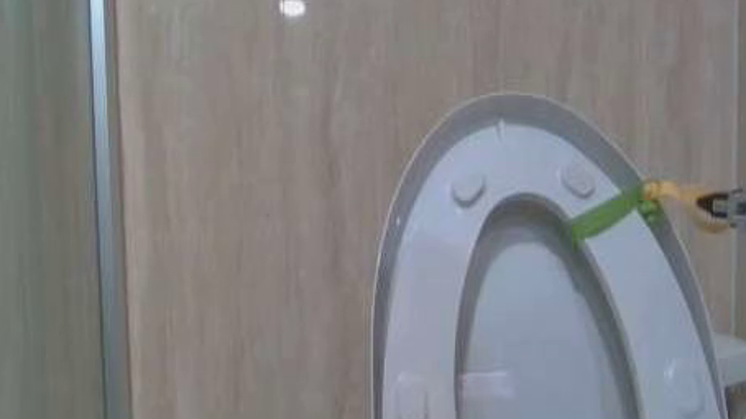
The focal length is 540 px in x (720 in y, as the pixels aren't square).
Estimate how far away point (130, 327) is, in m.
0.951
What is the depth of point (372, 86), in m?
0.936
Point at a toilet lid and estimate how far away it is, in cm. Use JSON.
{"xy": [523, 332], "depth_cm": 66.3}
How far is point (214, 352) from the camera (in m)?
0.946
